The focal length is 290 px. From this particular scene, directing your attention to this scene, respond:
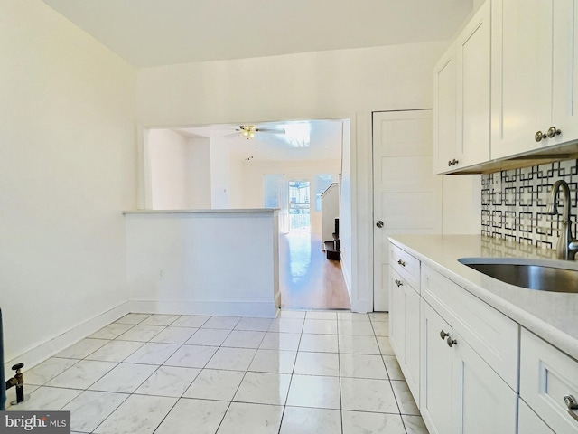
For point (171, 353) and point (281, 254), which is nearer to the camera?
point (171, 353)

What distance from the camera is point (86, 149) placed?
256cm

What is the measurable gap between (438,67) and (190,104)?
7.88 feet

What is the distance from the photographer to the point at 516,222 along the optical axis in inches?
67.5

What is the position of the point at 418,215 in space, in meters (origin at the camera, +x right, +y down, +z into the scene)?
(1.31, -0.01, 2.90)

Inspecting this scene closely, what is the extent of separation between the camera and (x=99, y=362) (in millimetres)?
2119

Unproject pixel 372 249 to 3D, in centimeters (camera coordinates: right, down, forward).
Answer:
(86, 33, 296)

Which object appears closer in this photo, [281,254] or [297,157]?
[281,254]

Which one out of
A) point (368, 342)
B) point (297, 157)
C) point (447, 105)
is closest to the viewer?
point (447, 105)

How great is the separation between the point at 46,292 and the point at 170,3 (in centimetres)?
238

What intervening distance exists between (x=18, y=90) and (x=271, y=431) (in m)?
2.69

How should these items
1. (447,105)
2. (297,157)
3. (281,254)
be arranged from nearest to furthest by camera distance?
(447,105) < (281,254) < (297,157)

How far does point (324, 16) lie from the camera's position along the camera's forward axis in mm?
2342

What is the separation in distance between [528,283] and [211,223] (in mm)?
2603

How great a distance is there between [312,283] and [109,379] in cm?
275

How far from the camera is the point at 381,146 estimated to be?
9.53 feet

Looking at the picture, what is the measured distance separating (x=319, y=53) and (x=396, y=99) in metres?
0.91

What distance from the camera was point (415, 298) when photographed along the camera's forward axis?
152 centimetres

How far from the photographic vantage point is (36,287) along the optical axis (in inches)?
83.0

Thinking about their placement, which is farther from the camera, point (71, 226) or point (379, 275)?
point (379, 275)

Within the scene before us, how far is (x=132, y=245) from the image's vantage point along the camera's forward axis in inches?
123

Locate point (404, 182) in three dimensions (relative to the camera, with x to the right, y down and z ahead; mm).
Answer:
(1164, -352, 2908)

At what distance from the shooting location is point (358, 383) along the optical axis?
182 cm
